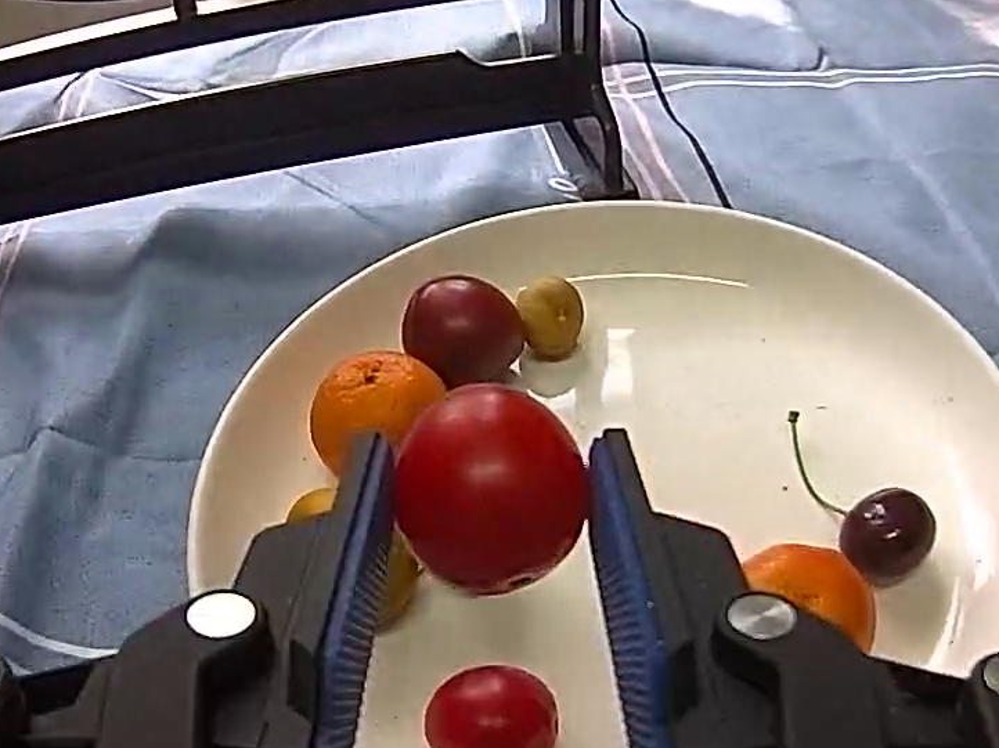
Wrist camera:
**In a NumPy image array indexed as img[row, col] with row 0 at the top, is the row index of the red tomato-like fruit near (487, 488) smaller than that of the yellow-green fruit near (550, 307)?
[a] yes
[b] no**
[b]

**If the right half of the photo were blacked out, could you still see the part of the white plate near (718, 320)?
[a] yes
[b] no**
[b]

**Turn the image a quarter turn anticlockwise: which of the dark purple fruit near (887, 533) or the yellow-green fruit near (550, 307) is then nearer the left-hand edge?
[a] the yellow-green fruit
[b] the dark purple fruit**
[a]

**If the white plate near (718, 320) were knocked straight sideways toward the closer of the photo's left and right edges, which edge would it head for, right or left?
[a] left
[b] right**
[b]

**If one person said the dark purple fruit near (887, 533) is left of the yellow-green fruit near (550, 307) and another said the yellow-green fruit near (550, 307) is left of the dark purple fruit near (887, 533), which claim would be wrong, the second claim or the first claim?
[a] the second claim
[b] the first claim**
[b]

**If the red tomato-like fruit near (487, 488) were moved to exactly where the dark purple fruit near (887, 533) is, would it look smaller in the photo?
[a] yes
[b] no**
[a]

